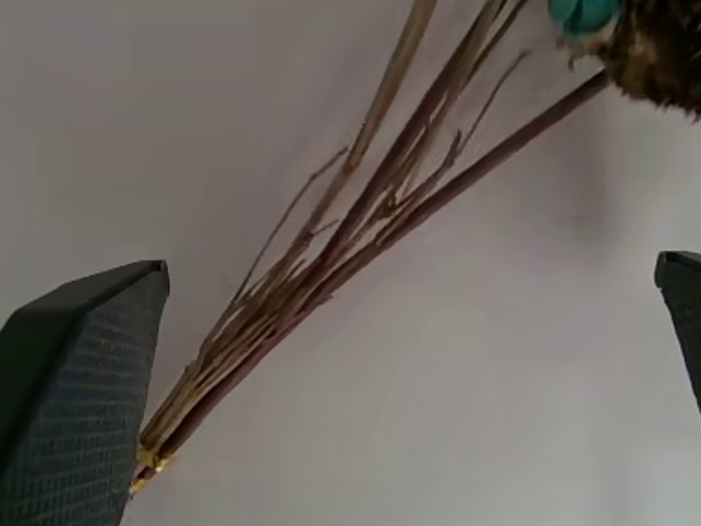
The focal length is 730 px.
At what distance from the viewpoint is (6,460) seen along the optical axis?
0.060 metres

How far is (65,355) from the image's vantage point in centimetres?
7.1

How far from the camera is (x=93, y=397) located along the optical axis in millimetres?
77

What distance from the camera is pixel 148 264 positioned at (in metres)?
0.099

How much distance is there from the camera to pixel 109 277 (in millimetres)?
90

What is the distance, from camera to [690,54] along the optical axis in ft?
0.356

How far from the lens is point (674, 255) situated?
0.102 metres
